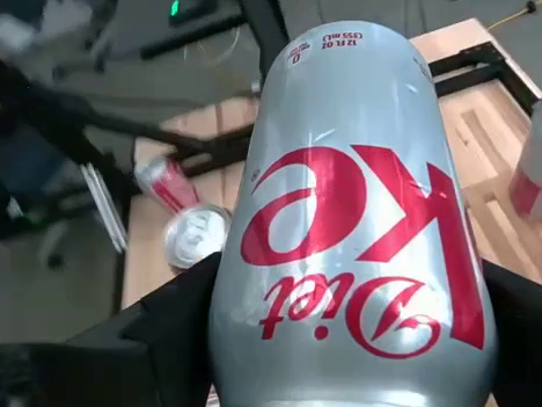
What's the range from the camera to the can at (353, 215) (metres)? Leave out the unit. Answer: 0.072
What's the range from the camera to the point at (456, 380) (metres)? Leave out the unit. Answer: 0.061
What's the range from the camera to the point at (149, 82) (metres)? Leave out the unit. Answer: 2.393
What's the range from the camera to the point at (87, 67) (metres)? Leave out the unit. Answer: 2.748
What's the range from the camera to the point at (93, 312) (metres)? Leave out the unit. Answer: 1.707
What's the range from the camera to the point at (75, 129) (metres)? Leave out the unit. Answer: 0.617
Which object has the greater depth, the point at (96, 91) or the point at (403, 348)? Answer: point at (96, 91)
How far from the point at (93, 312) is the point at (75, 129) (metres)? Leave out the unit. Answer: 1.321
